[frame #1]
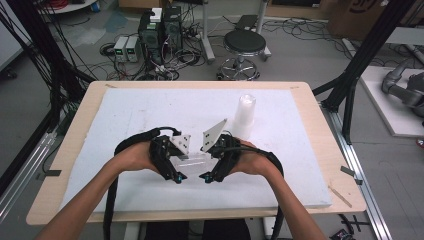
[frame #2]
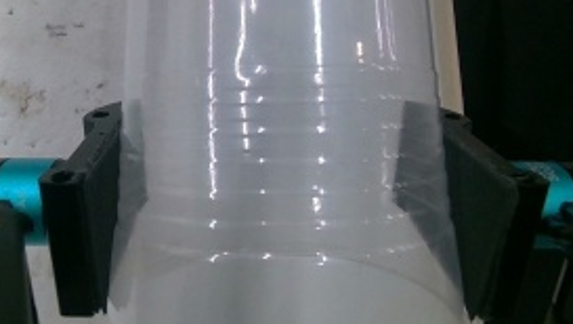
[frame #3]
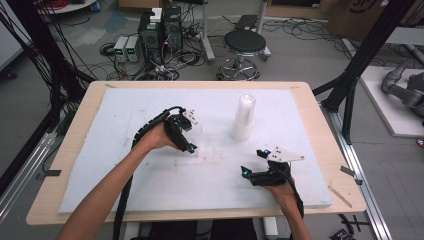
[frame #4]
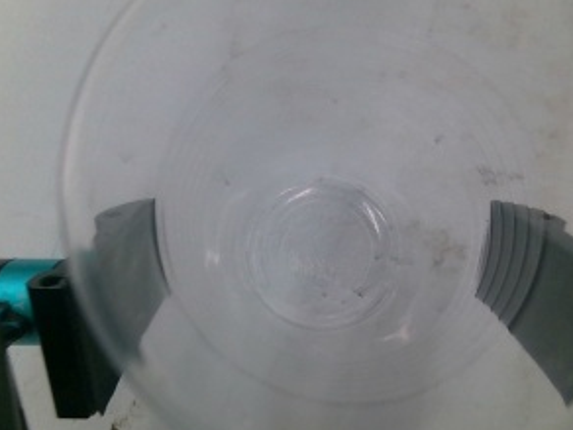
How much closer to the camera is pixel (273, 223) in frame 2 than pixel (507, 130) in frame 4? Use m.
0.074 metres
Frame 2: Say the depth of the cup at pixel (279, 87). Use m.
0.075 metres
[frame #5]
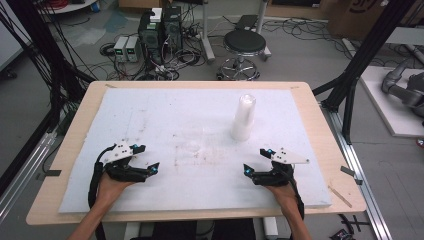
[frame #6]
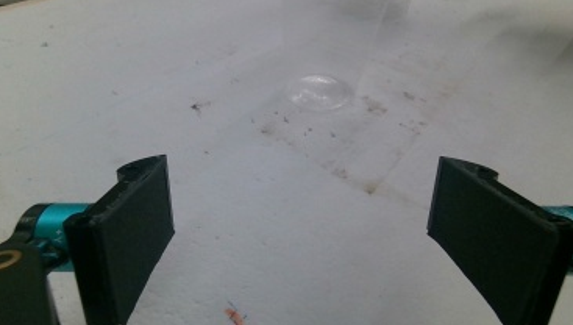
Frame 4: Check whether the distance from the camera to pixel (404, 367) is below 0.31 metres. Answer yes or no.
yes
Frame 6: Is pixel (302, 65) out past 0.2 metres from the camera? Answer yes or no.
yes
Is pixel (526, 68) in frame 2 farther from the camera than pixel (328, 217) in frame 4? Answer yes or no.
yes
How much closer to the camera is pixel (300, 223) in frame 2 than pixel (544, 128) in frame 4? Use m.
0.073 metres
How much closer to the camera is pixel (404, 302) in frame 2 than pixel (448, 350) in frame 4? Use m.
0.054 metres
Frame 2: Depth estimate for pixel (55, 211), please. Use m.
0.068 metres
